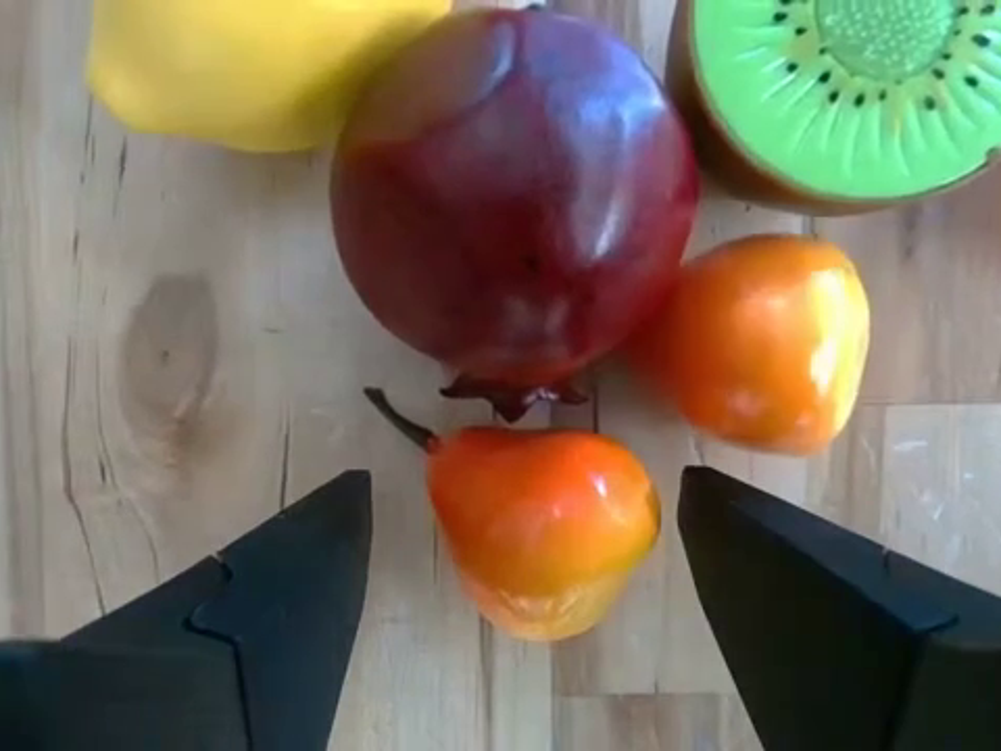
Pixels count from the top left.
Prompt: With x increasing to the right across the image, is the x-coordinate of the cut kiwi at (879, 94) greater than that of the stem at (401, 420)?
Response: Yes

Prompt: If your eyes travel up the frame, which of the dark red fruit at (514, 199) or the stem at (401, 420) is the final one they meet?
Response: The dark red fruit

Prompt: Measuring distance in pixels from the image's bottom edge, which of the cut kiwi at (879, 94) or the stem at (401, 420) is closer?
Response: The stem

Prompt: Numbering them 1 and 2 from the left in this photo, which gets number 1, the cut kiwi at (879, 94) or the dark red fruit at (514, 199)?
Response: The dark red fruit

